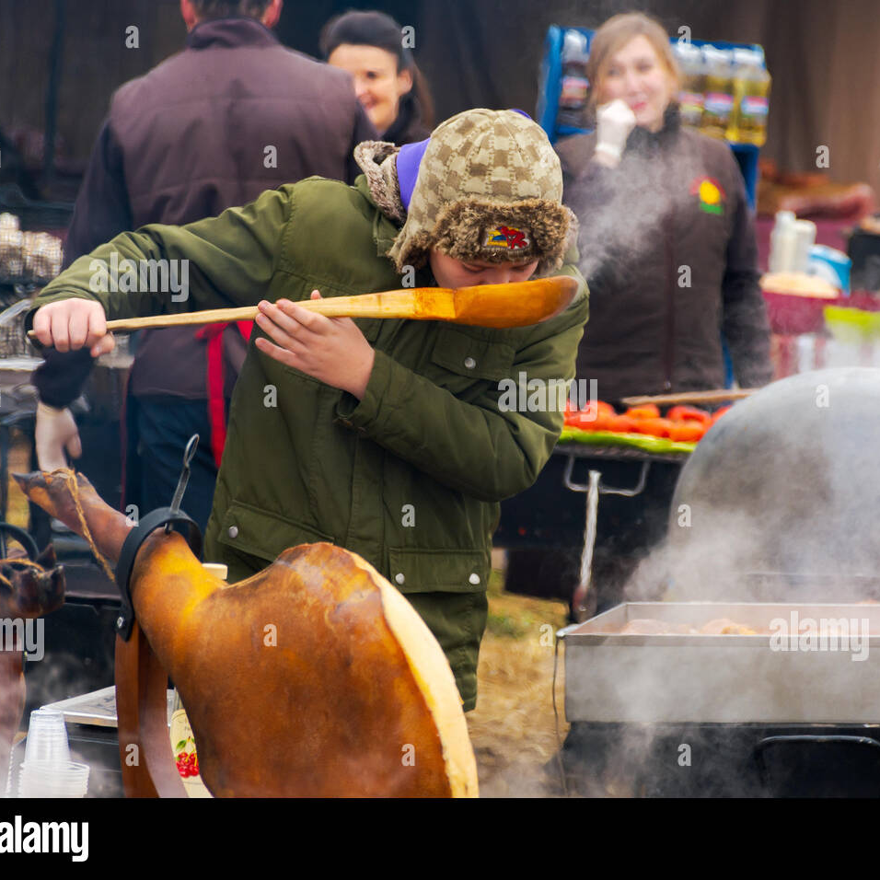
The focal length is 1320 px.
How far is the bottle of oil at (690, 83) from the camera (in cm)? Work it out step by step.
Opposite edges: (686, 39), (695, 126)
Actual size ≈ 40.6 cm
Apparent size = √((695 − 686)² + (126 − 39)²) = 87 px
Depth = focal length × actual size / apparent size = 1320 × 40.6 / 87 = 616.0 cm
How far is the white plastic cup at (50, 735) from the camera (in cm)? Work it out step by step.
Opposite edges: (47, 708), (47, 762)
Actual size ≈ 8.8 cm
Apparent size = 762 − 708 = 54 px
Depth = focal length × actual size / apparent size = 1320 × 8.8 / 54 = 215.1 cm
